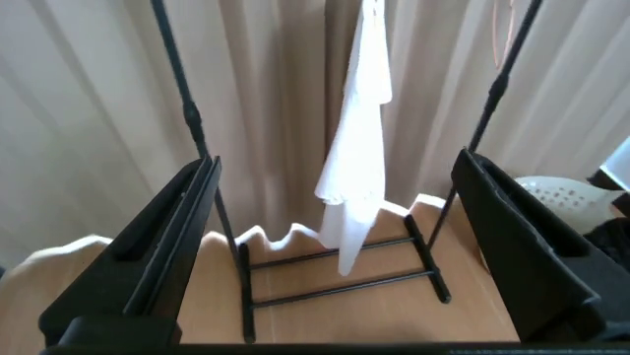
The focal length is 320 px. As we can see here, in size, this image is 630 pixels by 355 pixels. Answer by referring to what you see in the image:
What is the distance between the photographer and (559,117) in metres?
1.129

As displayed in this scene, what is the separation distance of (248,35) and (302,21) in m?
0.140

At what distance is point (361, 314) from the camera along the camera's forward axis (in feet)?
3.907

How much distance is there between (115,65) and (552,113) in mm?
1381

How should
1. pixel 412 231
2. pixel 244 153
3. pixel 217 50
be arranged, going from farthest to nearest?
pixel 412 231 > pixel 244 153 > pixel 217 50

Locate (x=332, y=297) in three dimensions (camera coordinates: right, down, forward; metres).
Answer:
(0.082, 0.462, 1.243)

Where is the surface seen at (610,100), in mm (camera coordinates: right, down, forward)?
(1043, -272, 1103)

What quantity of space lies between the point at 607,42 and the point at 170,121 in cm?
129.6

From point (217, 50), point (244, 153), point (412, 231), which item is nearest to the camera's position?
point (217, 50)

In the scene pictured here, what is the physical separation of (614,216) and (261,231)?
1.342m

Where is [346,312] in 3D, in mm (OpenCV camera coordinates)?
(131, 502, 1199)

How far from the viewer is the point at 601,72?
100.4 cm

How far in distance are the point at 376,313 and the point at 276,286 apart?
40.1 centimetres

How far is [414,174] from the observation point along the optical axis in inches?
51.12

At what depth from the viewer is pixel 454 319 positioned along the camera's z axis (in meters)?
1.162

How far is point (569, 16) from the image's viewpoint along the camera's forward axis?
0.858m

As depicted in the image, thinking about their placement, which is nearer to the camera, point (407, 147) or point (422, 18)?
point (422, 18)

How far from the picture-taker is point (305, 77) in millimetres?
915

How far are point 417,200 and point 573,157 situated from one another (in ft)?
2.141

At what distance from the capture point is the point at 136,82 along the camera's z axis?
84.8 centimetres

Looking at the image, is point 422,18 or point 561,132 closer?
point 422,18

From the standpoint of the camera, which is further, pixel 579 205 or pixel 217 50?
pixel 579 205

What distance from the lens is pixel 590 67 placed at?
98.2 centimetres
